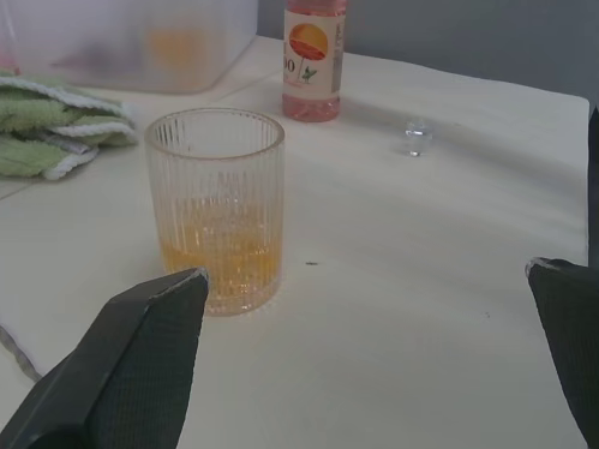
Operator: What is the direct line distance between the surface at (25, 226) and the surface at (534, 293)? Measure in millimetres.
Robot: 334 mm
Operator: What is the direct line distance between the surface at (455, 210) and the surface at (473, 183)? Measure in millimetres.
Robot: 55 mm
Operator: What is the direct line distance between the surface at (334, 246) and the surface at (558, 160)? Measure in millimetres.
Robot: 270 mm
